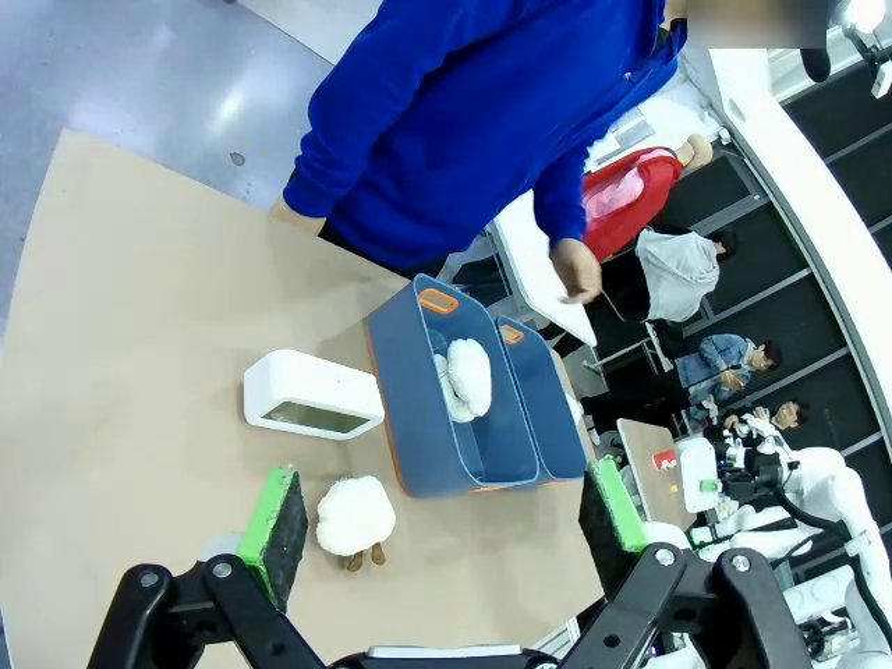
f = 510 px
Q: What's the depth to the baskets? Report lengths in centimetres. Number only.
A: 57.7
Q: What distance separates the clock @ (310, 393) from the baskets @ (417, 406)? Report lengths in centimetres. Number only.
A: 17.4
Q: how long is the clock
Report lengths in centimetres. Number only.
A: 13.8
Q: Depth to the clock, please. Report lengths in centimetres. Number only.
A: 42.7
